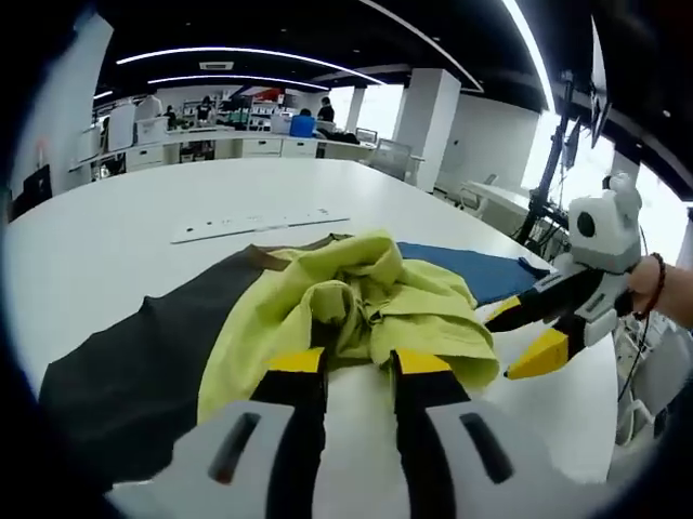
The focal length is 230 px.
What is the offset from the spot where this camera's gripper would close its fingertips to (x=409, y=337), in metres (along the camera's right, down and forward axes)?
(0.038, 0.004, 0.019)

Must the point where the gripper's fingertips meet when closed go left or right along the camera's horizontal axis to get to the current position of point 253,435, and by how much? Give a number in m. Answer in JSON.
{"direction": "left", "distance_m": 0.028}

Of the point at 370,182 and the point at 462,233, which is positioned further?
the point at 370,182

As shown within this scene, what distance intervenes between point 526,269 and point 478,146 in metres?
4.50

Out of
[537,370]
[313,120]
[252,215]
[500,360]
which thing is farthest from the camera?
[313,120]

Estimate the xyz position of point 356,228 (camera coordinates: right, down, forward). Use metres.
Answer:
(0.000, -0.044, 0.365)

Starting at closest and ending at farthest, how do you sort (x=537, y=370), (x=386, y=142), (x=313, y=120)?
(x=537, y=370) < (x=313, y=120) < (x=386, y=142)

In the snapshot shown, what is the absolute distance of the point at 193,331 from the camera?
13.8 centimetres

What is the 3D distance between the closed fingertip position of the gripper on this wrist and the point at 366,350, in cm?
4.2

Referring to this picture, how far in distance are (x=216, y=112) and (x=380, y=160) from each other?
4.27 metres

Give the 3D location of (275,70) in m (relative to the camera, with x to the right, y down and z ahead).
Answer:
(-2.105, -4.805, 4.195)

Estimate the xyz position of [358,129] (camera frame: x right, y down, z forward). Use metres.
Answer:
(0.042, -2.407, 3.875)

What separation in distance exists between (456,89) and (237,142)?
3.87m

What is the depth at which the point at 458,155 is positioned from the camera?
406.6 cm

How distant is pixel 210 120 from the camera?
3.73 m

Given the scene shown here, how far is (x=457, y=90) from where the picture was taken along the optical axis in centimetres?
317.3

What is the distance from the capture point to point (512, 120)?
9.911ft

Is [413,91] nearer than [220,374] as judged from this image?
No

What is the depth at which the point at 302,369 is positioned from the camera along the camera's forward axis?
0.295 ft

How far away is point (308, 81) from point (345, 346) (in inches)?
276.69

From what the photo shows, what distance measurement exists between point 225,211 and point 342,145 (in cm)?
247.4

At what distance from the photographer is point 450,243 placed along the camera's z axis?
394 mm

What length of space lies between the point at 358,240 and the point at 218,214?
272 millimetres

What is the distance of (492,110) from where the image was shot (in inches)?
128.22

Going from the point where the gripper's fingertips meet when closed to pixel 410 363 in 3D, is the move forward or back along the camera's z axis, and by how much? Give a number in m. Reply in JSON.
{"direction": "back", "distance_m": 0.026}

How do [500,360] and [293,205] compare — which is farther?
[293,205]

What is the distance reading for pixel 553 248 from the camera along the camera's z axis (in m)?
1.28
